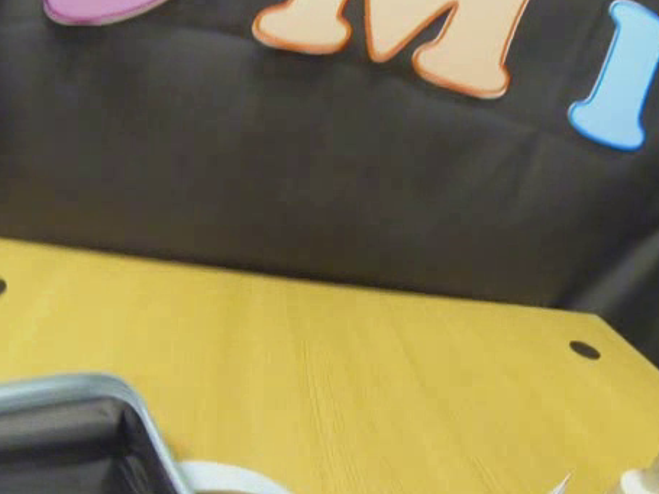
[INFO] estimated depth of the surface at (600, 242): 0.684 m
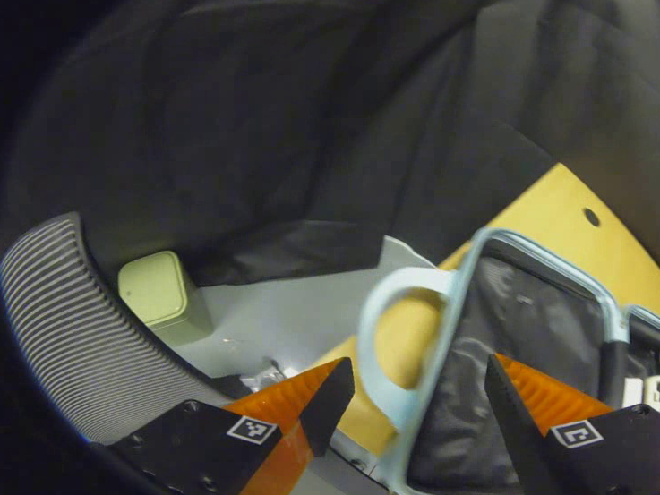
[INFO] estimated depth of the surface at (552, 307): 0.222 m
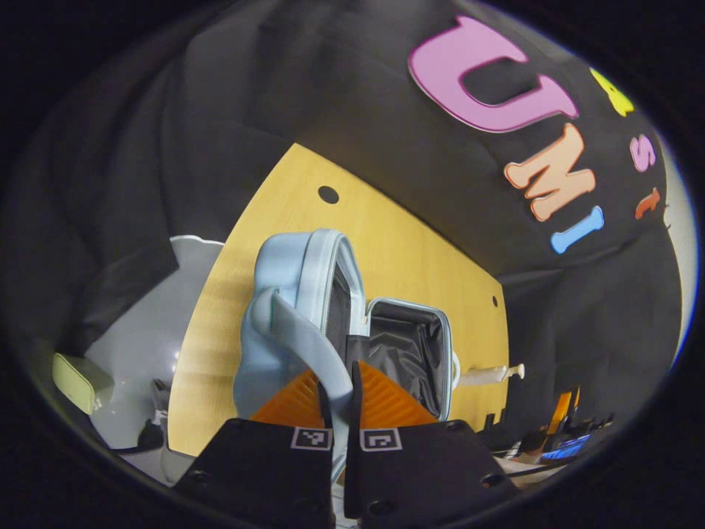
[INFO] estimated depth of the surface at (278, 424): 0.073 m
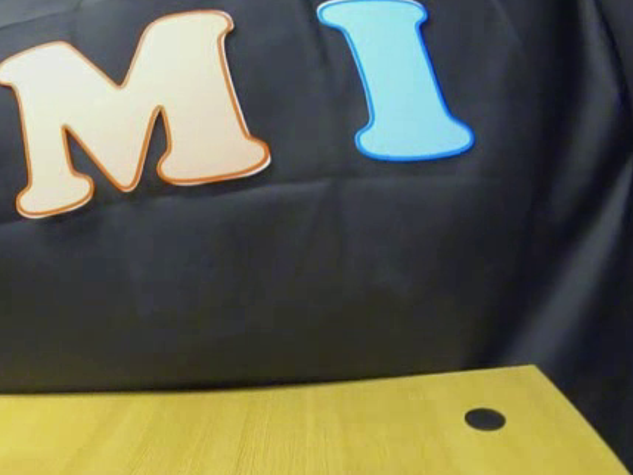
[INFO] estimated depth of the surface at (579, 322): 0.796 m
